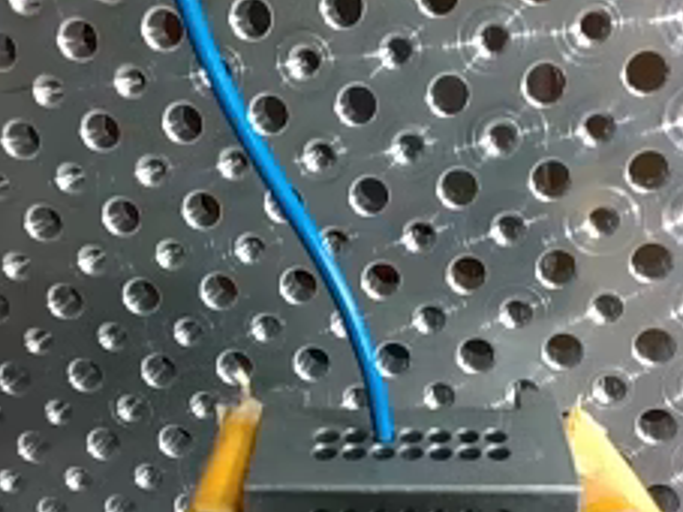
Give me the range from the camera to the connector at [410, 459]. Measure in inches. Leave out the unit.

4.2

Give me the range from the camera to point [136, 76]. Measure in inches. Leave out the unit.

8.3

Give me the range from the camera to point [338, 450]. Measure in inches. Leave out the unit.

4.3

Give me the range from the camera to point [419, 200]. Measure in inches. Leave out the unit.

7.9

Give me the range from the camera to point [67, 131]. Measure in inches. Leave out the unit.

8.5

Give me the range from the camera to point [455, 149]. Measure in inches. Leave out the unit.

7.7

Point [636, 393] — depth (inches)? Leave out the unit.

8.0

